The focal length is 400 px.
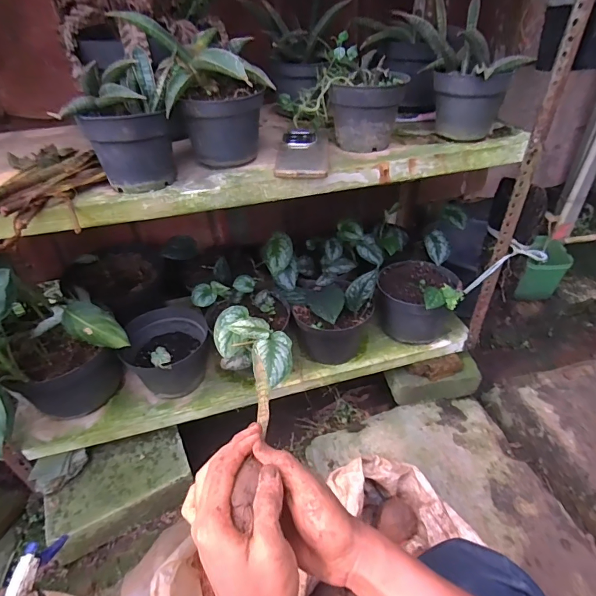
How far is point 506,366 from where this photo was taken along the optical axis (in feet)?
3.956

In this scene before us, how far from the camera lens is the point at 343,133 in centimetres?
62.0

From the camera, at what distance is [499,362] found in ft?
3.954

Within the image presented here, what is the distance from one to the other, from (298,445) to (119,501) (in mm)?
373

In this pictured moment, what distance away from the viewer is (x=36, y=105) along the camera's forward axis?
847 mm

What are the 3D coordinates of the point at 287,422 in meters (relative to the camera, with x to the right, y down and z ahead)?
(-0.027, 0.328, 1.054)

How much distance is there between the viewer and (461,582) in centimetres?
36.9

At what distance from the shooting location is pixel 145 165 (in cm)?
52.0

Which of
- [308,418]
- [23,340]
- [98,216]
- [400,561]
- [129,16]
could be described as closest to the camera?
[400,561]

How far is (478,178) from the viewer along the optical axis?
122.3cm

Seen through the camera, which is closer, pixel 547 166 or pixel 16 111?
pixel 16 111

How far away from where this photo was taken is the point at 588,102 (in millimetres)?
1136

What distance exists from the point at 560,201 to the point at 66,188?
1424 millimetres

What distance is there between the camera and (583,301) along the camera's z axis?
1311 mm

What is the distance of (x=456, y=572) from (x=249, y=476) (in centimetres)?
22.1

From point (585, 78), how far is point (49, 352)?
4.883 feet

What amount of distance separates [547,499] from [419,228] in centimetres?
91.2

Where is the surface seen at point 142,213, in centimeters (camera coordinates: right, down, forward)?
(-21.1, -11.5, 54.5)

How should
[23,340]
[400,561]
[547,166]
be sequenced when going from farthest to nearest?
[547,166], [23,340], [400,561]

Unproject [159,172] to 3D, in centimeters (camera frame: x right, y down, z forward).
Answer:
(-18.5, -16.8, 53.8)

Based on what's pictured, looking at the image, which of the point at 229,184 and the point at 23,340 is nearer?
the point at 229,184

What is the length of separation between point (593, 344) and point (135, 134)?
57.00 inches
